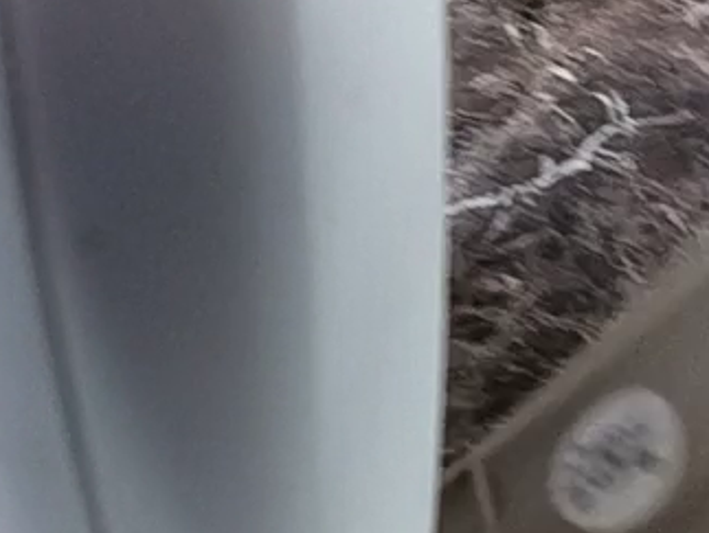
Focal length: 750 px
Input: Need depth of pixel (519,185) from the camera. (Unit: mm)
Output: 358 mm or so.
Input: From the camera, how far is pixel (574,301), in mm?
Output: Depth: 320 mm.
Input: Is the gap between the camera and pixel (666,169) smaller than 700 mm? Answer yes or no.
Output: yes
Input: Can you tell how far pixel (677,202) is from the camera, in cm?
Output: Somewhere near 35.1 cm.
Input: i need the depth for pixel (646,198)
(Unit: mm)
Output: 353 mm, roughly.
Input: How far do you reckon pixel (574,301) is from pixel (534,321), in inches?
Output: Around 0.9 in, point to point.
